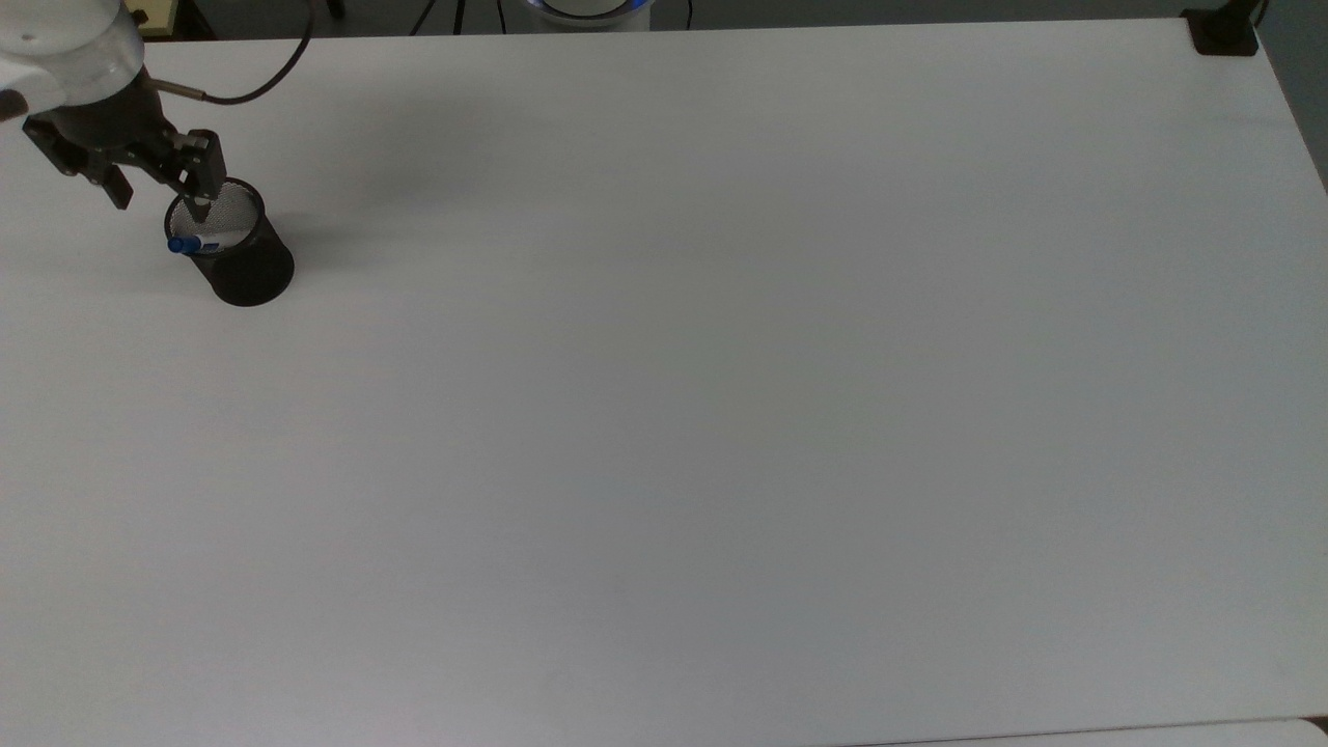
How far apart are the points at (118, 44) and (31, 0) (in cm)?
6.7
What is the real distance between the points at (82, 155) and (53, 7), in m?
0.22
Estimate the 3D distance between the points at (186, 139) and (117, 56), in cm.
10.3
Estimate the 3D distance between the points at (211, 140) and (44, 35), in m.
0.15
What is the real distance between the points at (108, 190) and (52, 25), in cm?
22.5
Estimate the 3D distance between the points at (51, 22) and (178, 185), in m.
0.19
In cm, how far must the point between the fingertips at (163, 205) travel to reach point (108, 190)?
4.4
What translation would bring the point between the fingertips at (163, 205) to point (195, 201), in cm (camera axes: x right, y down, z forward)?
4.0, 0.1, -2.5
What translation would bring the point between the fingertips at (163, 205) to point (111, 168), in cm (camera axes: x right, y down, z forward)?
-2.5, -2.5, -3.4
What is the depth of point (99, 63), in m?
0.61
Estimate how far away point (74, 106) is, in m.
0.64
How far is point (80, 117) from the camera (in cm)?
64.6
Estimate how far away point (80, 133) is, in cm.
66.1
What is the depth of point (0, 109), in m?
0.60
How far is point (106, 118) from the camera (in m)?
0.66
